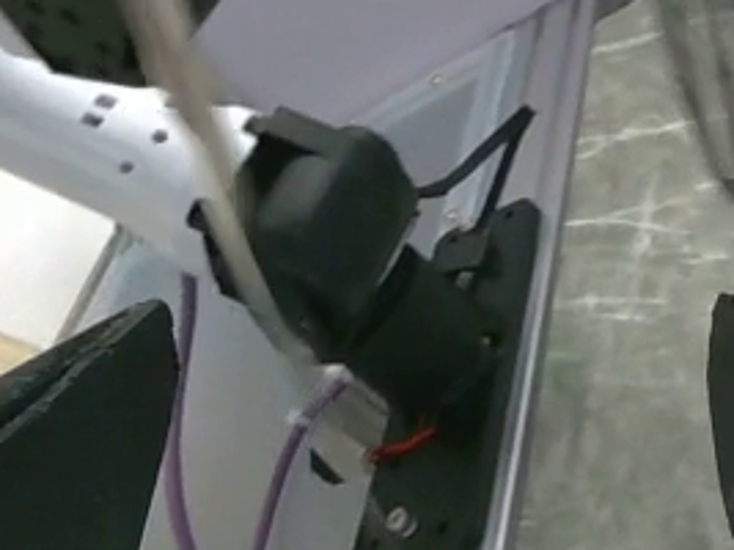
Query: Along the viewing direction, how far away is the point at (298, 26)?
Result: Around 773mm
Query: camera to the point at (628, 356) distance pls
Result: Around 454mm
Query: Quick one: the point at (496, 259) nearer the lens than the point at (377, 59)? Return a boolean.
Result: True
Query: Which one is more distant from the lens: the point at (287, 37) or the point at (487, 122)?
Result: The point at (287, 37)
Query: Tell me the distance from the viewpoint to the point at (482, 9).
Result: Around 722mm
